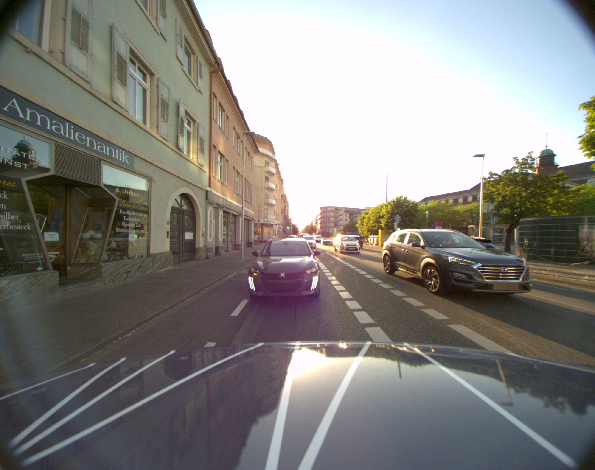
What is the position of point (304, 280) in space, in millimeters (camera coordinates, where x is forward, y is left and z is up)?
(4637, -127, -962)

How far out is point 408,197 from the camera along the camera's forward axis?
2906cm

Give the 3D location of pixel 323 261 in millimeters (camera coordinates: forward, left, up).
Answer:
(12689, -1494, -1497)

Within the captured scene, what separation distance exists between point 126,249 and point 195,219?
3.72 meters

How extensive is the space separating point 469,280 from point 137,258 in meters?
9.48

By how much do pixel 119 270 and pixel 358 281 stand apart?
734 centimetres

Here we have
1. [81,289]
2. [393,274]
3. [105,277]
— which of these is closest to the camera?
[81,289]

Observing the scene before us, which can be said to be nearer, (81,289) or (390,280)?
(81,289)

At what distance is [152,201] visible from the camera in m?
7.32

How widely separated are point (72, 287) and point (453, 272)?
912cm

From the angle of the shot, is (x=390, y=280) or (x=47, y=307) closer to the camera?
(x=47, y=307)

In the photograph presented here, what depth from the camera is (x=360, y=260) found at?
13081 mm

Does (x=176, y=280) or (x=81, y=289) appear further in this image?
(x=176, y=280)

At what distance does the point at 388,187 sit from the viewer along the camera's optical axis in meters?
31.9

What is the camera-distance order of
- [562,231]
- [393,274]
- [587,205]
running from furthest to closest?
[587,205] > [562,231] > [393,274]

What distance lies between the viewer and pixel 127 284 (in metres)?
6.19

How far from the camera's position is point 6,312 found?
3649 millimetres

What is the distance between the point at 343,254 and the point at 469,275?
43.5ft

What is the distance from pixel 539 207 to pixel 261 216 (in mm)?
34875

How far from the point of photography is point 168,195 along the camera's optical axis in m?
8.22

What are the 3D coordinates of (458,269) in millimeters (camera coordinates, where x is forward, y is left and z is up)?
(4586, -3510, -717)

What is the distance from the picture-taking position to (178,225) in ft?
30.7

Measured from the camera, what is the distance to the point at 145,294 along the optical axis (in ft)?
17.6
